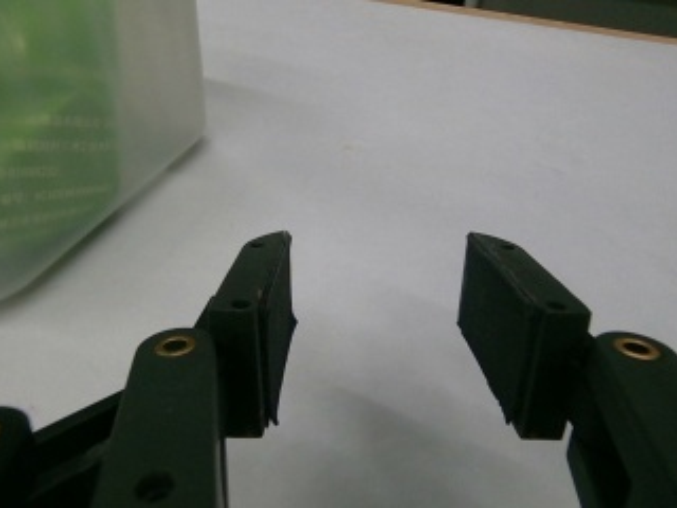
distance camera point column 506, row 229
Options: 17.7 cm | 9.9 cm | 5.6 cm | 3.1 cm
17.7 cm
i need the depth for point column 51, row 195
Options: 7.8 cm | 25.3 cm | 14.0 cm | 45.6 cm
14.0 cm
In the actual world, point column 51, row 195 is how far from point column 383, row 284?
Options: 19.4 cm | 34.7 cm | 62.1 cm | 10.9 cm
10.9 cm
